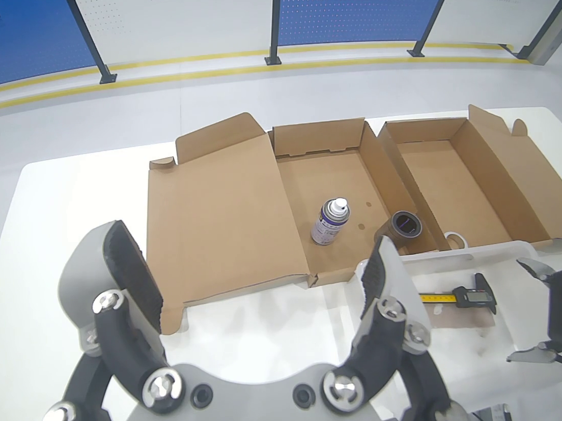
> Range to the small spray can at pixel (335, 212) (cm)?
36.6 centimeters from the camera.
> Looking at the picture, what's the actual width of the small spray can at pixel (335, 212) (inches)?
I'd estimate 1.6 inches.
